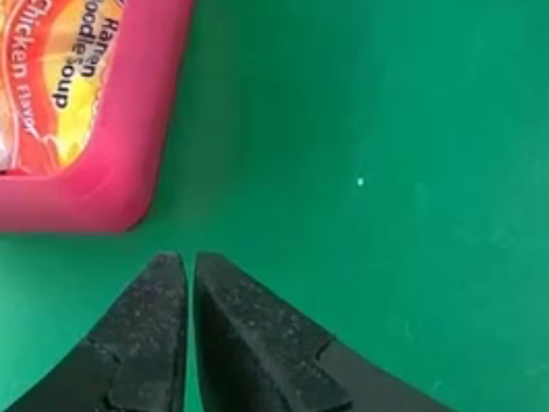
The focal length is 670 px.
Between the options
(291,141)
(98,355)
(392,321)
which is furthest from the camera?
(291,141)

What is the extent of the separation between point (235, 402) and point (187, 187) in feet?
0.734

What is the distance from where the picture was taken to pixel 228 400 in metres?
0.084

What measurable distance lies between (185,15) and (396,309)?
0.178m

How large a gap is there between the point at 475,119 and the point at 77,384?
0.241 meters

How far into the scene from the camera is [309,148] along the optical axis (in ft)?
0.959

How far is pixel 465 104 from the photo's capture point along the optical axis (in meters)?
0.283

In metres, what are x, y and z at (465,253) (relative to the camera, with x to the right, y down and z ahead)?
(0.065, 0.016, 0.257)

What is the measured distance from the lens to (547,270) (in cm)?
24.8

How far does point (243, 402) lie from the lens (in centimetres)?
7.7

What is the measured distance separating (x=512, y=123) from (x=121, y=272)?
0.166 m

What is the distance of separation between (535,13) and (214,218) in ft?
0.505

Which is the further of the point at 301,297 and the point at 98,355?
the point at 301,297

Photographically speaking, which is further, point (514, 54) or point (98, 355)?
point (514, 54)

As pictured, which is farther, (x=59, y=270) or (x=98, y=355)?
(x=59, y=270)

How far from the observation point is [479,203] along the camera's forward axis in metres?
0.264

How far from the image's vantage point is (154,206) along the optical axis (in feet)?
0.983

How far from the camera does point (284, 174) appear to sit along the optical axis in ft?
0.949

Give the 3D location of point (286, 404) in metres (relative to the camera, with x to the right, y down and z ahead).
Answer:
(0.001, 0.018, 0.064)

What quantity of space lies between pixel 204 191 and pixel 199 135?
3.0 centimetres

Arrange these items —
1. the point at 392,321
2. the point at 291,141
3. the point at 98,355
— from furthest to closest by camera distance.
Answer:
the point at 291,141 → the point at 392,321 → the point at 98,355

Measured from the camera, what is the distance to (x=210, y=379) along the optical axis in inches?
3.58

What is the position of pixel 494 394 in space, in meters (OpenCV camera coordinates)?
(0.067, 0.059, 0.234)
